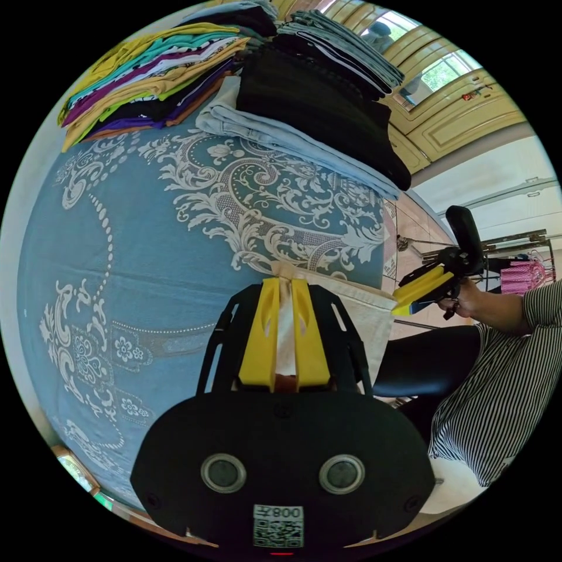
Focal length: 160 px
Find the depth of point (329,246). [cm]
26.0

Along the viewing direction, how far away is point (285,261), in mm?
243

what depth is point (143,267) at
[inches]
7.4

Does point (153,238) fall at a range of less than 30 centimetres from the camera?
yes

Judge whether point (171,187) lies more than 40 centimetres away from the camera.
no

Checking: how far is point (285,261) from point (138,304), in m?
0.234

